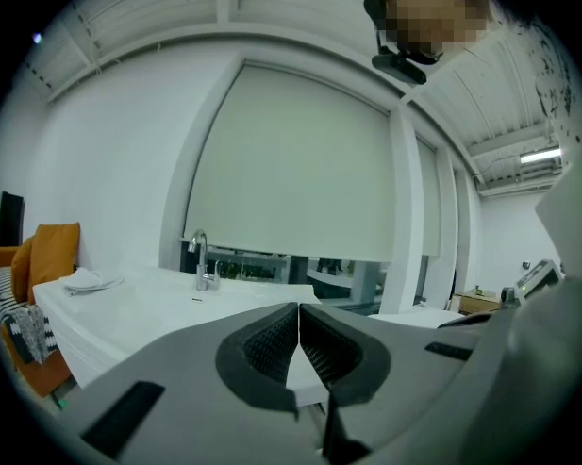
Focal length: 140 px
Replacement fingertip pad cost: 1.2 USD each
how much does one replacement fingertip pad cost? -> 1.2 USD
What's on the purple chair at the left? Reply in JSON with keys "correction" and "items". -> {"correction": "the chair is orange, not purple", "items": ["orange cushion", "black and white patterned fabric"]}
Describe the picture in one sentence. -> A fisheye wrist view over a dark-jawed gripper shows a bright white room with a white counter and faucet, a large window with its blind mostly down, and an orange seat off to the left.
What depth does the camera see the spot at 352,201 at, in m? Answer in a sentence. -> It's roughly 0.967 meters from the lens.
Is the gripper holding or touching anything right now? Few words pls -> No, nothing visible
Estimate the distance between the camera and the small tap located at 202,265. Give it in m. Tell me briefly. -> Roughly 0.530 meters.
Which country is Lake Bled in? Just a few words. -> Slovenia
